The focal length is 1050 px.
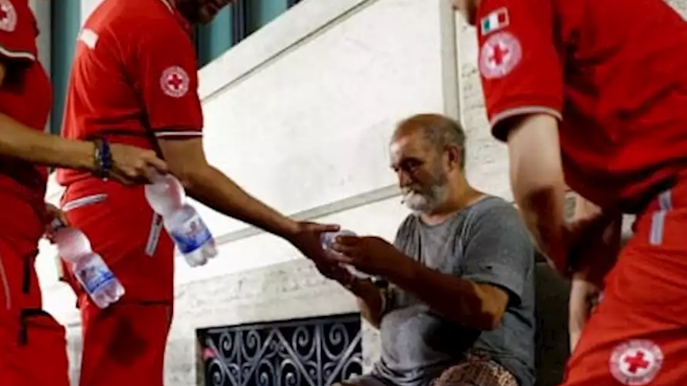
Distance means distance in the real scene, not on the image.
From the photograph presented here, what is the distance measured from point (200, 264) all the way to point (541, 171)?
101 centimetres

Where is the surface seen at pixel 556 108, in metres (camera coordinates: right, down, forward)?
(0.32, -0.13, 1.59)

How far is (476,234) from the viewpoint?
8.92 ft

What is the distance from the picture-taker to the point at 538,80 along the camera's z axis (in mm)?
1583

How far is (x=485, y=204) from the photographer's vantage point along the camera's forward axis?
9.18 ft

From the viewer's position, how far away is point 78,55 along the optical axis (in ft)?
8.55

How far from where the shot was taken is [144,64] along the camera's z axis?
2409 millimetres

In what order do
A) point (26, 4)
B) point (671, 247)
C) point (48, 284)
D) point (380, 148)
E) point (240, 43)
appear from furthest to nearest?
point (48, 284) > point (240, 43) > point (380, 148) > point (26, 4) > point (671, 247)

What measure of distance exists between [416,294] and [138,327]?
0.67 meters

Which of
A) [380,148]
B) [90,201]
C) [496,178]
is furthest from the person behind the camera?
[380,148]

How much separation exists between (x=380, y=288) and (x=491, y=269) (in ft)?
1.34

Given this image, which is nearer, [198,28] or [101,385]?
[101,385]

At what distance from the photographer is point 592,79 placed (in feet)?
5.47

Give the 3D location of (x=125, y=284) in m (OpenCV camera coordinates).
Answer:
(-0.50, 0.21, 2.41)

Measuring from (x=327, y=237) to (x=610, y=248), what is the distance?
0.89 metres

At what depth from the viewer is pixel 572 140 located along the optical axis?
1728 mm

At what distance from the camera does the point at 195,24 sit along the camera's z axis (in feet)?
8.86

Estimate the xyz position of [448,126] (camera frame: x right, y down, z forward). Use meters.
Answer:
(0.29, -0.18, 2.90)

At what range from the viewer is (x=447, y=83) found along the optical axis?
3426 millimetres

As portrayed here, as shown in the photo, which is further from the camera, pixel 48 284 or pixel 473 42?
pixel 48 284

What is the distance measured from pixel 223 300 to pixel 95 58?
100 inches

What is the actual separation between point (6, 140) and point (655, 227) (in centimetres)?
112

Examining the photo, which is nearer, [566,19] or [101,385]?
[566,19]
